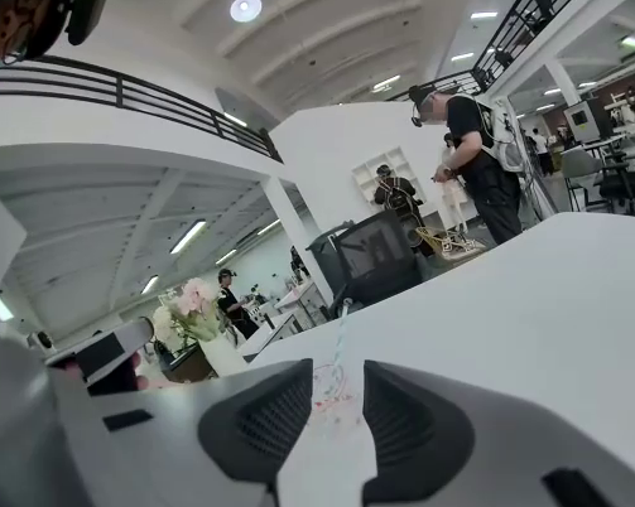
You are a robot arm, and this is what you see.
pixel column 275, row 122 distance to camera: 582 centimeters
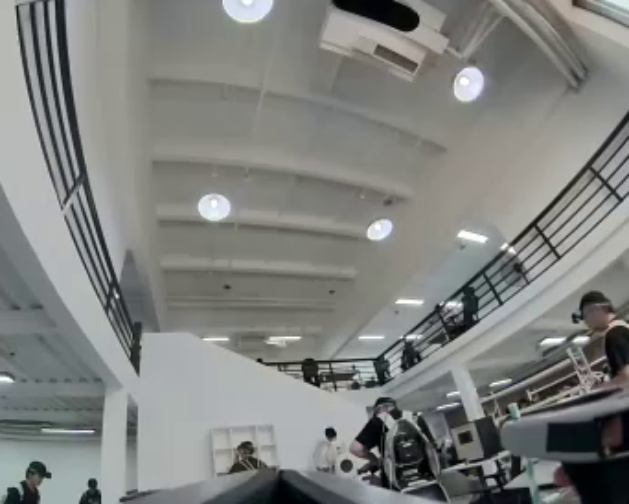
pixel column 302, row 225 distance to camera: 728 centimeters
